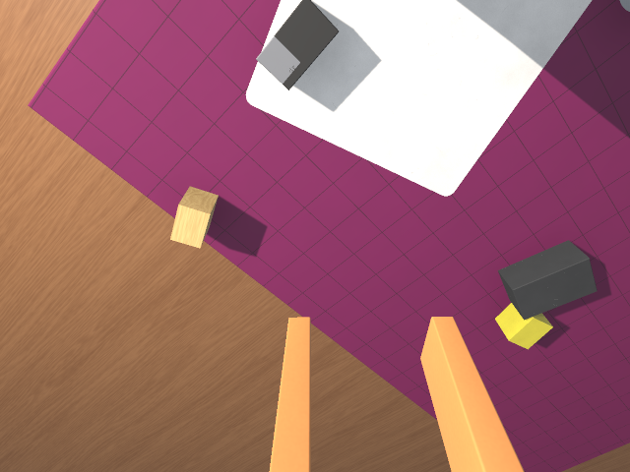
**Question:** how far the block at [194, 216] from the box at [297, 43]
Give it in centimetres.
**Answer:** 19 cm.

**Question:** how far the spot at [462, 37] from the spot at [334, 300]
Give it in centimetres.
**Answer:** 33 cm.

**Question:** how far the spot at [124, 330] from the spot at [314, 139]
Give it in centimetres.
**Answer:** 172 cm.

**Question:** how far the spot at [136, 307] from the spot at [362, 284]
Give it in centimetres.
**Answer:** 150 cm.

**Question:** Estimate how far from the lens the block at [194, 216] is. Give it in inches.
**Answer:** 15 in.

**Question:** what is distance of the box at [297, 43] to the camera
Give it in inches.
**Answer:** 12 in.

